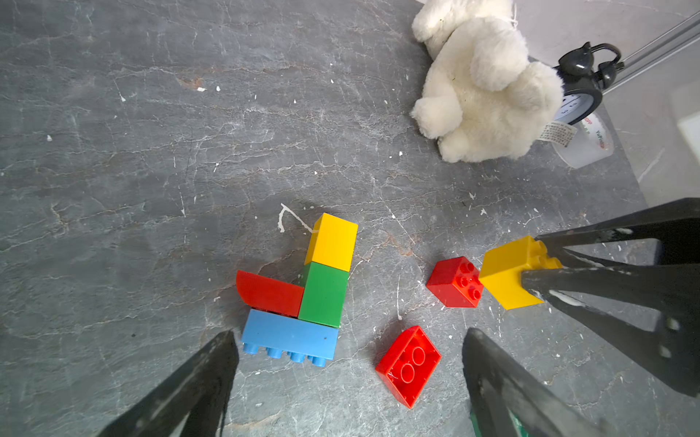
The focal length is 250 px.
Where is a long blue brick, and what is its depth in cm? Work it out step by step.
Position in the image: (297, 337)
Endpoints: (244, 329), (334, 349)
Size in pixels = sqrt((334 - 244)**2 + (349 - 329)**2) = 92 px
True size ~ 6.3 cm
Depth = focal length * true size / size in pixels = 250 * 6.3 / 92 = 17.1 cm
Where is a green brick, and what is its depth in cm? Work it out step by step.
Position in the image: (324, 281)
Endpoints: (304, 291), (344, 298)
Size in pixels = sqrt((344 - 304)**2 + (298 - 291)**2) = 41 px
True size ~ 3.1 cm
Depth = focal length * true size / size in pixels = 250 * 3.1 / 41 = 18.9 cm
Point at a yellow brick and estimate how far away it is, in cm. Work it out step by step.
Position in the image: (331, 244)
Endpoints: (327, 265), (337, 217)
Size in pixels = sqrt((337 - 327)**2 + (265 - 217)**2) = 49 px
True size ~ 3.7 cm
Depth = focal length * true size / size in pixels = 250 * 3.7 / 49 = 18.9 cm
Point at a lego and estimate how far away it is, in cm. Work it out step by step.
Position in the image: (407, 366)
Endpoints: (391, 392), (428, 339)
Size in pixels = sqrt((428 - 391)**2 + (392 - 339)**2) = 65 px
True size ~ 5.0 cm
Depth = focal length * true size / size in pixels = 250 * 5.0 / 65 = 19.2 cm
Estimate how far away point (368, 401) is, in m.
0.201
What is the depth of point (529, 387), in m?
0.065
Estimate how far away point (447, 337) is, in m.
0.245
